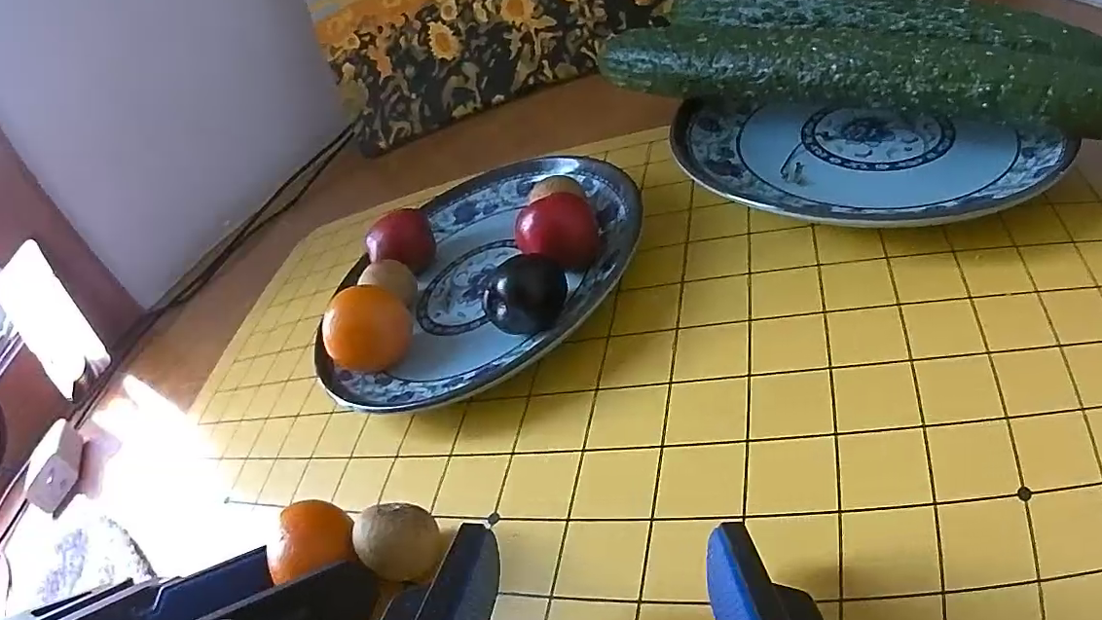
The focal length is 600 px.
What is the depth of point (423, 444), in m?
0.197
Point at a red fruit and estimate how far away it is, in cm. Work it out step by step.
Location: (558, 229)
Edge pixels: (519, 212), (598, 242)
Size in the image = √((598 - 519)² + (242 - 212)²) = 85 px
Real size ≈ 3.1 cm
Depth = focal length · real size / size in the image = 600 · 3.1 / 85 = 21.9 cm
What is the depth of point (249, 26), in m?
0.408
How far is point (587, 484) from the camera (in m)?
0.164
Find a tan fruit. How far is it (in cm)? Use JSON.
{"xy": [396, 540], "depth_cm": 14.8}
